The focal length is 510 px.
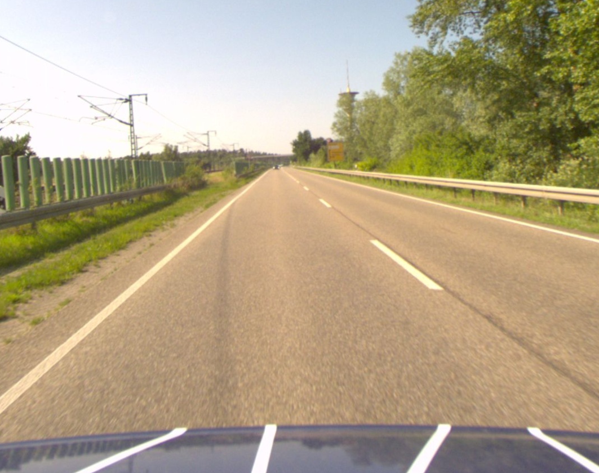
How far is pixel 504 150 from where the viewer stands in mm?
22895

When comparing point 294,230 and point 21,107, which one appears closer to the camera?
point 294,230

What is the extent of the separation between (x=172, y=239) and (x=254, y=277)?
4660 mm

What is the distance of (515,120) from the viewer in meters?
26.1

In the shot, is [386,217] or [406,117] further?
[406,117]

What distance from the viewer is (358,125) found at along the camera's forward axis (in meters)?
72.1

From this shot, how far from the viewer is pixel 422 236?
451 inches

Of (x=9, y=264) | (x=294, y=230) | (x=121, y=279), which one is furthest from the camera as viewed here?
(x=294, y=230)

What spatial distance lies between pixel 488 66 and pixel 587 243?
51.9 ft

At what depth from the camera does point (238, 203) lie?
21.5 metres

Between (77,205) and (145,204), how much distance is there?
7.21 metres

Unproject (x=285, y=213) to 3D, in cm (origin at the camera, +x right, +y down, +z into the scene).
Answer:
(-52, -84, 1728)

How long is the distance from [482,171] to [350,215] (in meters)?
9.72

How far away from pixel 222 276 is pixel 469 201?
15499mm

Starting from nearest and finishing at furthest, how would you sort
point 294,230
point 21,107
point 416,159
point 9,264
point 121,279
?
point 121,279, point 9,264, point 294,230, point 416,159, point 21,107

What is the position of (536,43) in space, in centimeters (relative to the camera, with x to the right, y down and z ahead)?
(1137, -938, 2441)

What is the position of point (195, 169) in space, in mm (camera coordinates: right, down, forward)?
(-7197, -4704, 34680)

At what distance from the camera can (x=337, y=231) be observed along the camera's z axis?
41.5 feet

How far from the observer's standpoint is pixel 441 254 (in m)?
9.44

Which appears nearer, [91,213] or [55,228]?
[55,228]

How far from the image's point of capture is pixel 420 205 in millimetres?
19089

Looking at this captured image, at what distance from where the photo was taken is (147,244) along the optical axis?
11391 mm

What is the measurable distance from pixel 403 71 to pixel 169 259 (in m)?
46.0
